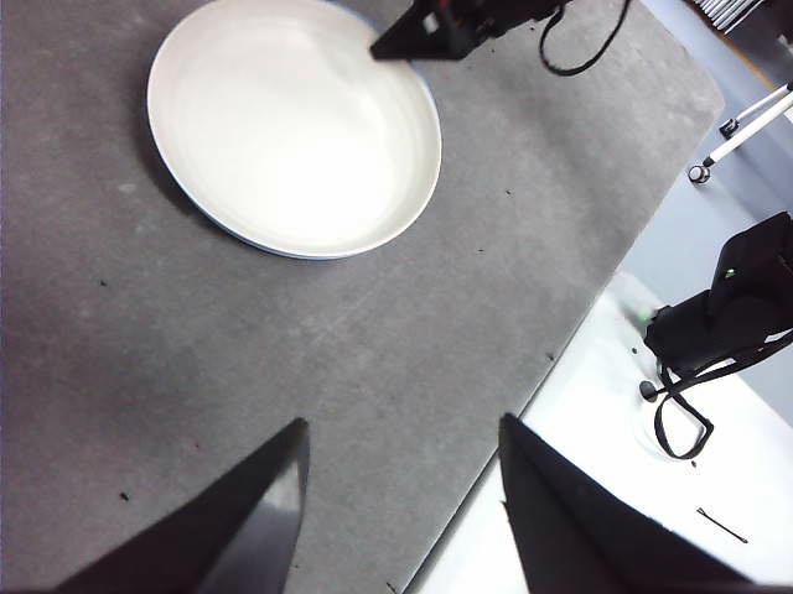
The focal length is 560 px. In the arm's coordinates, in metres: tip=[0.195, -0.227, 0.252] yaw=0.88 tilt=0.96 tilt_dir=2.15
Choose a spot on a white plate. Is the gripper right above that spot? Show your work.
White plate: at (291, 123)
Where the gripper would land: (244, 557)
Offset right in the picture ≈ -0.011 m (as if seen from straight overhead; perspective puts the point's pixel right of the landing spot)
Offset up in the picture ≈ 0.305 m
Picture right, in the arm's axes = (cos(yaw), sin(yaw)) = (cos(0.88), sin(0.88)) = (0.637, 0.771)
Picture up, in the arm's axes = (-sin(yaw), cos(yaw)) = (-0.771, 0.637)
Move = offset right × picture right + offset up × picture up = -0.011 × (0.637, 0.771) + 0.305 × (-0.771, 0.637) = (-0.242, 0.186) m
Target = tip + move = (0.195, -0.227) + (-0.242, 0.186) = (-0.047, -0.041) m
Distance to move = √((-0.242)² + 0.186²) = 0.305 m
Lined up (within 0.02 m)? 0.305 ≥ 0.02, so no
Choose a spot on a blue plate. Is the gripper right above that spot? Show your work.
Blue plate: at (291, 250)
Where the gripper would land: (244, 557)
Offset right in the picture ≈ 0.000 m
Offset up in the picture ≈ 0.183 m
Picture right, in the arm's axes = (cos(yaw), sin(yaw)) = (cos(0.88), sin(0.88)) = (0.637, 0.771)
Picture up, in the arm's axes = (-sin(yaw), cos(yaw)) = (-0.771, 0.637)
Move = offset right × picture right + offset up × picture up = 0.000 × (0.637, 0.771) + 0.183 × (-0.771, 0.637) = (-0.141, 0.117) m
Target = tip + move = (0.195, -0.227) + (-0.141, 0.117) = (0.054, -0.110) m
Distance to move = √((-0.141)² + 0.117²) = 0.183 m
Lined up (within 0.02 m)? 0.183 ≥ 0.02, so no
